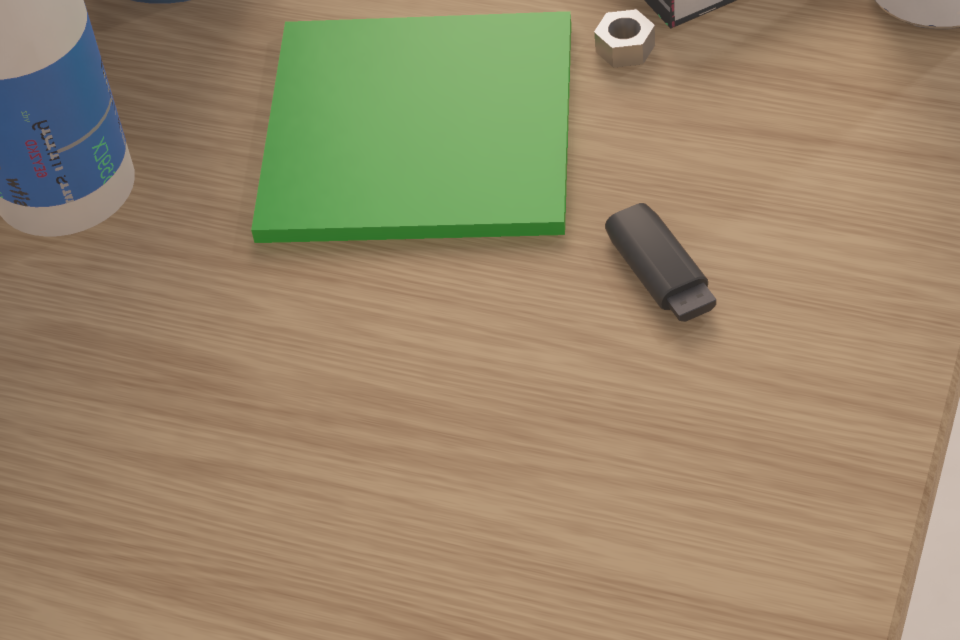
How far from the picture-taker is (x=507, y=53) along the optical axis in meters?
0.780

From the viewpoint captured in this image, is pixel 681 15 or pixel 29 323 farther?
pixel 681 15

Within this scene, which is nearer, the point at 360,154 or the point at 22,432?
the point at 22,432

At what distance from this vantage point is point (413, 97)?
769mm

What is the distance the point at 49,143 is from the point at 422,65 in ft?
0.472

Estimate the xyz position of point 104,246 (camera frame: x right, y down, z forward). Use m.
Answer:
(-0.132, -0.026, 0.743)

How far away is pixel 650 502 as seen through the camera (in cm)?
65.0

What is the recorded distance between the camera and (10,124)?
707 millimetres

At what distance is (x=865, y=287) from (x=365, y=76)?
0.203 metres

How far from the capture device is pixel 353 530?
653 mm

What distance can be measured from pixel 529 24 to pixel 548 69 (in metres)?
0.026

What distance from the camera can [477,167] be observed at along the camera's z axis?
2.435ft

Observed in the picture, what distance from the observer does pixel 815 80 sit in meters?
0.765

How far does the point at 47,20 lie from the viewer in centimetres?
68.5

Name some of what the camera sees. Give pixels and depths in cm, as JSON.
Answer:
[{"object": "plug", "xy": [660, 262], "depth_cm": 70.0}]

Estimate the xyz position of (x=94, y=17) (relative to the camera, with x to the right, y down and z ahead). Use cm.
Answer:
(-15.0, -11.8, 82.5)

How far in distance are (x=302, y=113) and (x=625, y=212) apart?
130mm

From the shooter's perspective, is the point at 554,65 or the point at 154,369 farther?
the point at 554,65
